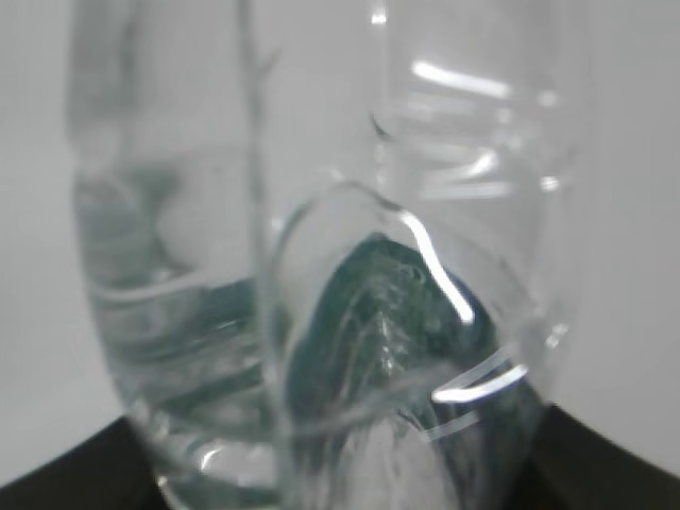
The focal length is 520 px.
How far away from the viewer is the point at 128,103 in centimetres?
28.0

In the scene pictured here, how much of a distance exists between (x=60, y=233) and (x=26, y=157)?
4.3 centimetres

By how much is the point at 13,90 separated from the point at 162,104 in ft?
0.221

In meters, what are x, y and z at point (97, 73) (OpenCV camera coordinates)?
(-0.126, -0.083, 0.271)

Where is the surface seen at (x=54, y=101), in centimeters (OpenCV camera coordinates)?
(-14.6, -6.8, 26.6)

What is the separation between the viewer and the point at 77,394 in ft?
0.966

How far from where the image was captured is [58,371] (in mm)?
280

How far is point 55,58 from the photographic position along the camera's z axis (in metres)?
0.265

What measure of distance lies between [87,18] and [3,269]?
13.7 centimetres

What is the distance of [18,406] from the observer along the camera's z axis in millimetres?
256

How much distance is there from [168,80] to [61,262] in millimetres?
112

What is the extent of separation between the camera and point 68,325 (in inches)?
11.18

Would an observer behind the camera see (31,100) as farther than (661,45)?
No

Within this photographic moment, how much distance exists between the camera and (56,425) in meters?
0.282

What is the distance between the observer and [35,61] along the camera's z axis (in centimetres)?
25.2

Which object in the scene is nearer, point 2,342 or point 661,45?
point 2,342

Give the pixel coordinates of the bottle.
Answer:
(330, 276)
